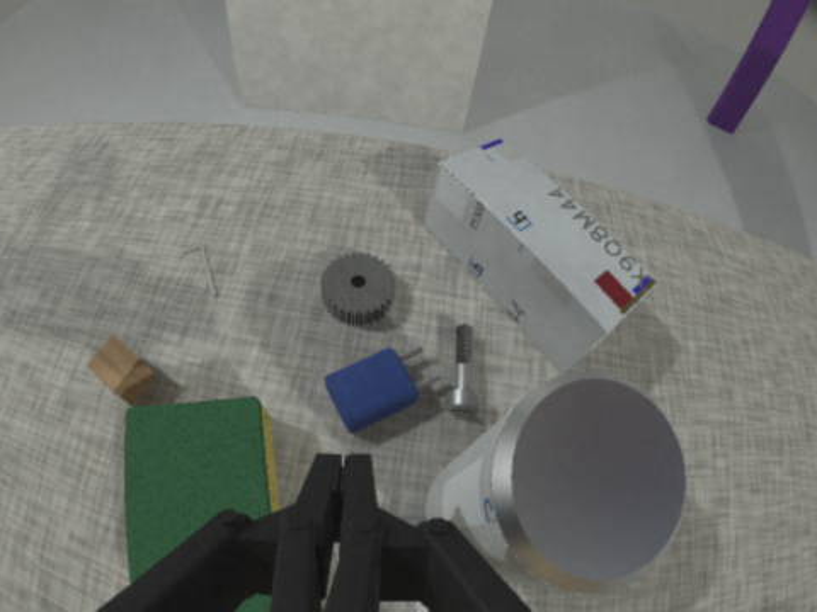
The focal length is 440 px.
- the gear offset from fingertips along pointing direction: 142mm
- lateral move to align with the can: right by 59mm
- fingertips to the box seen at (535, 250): 160mm
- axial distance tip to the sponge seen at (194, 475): 54mm
